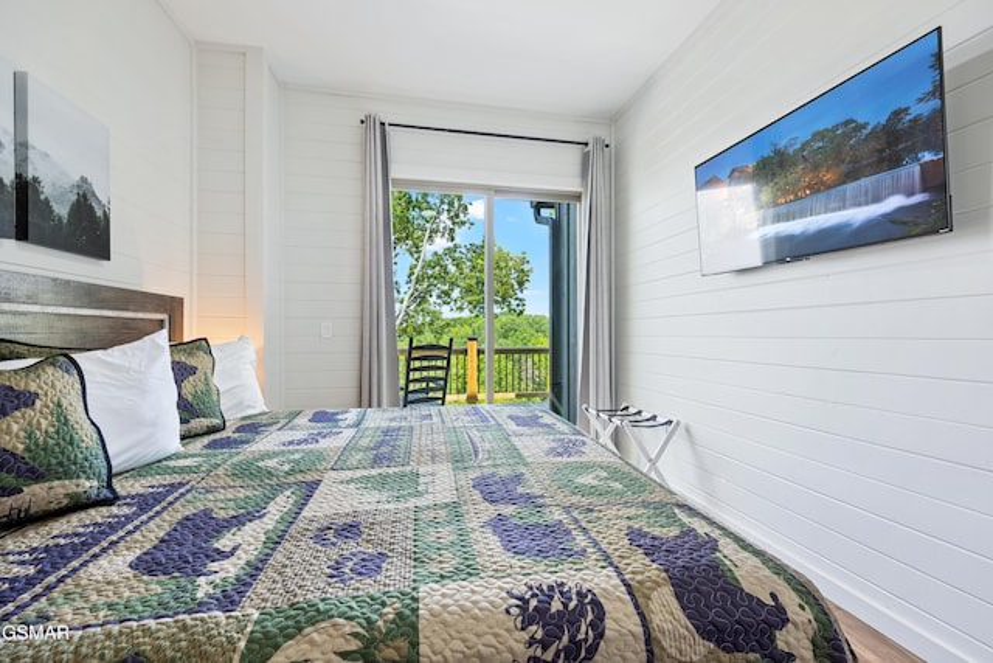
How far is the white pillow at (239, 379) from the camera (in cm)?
207.4
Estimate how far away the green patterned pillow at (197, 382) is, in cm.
168.0
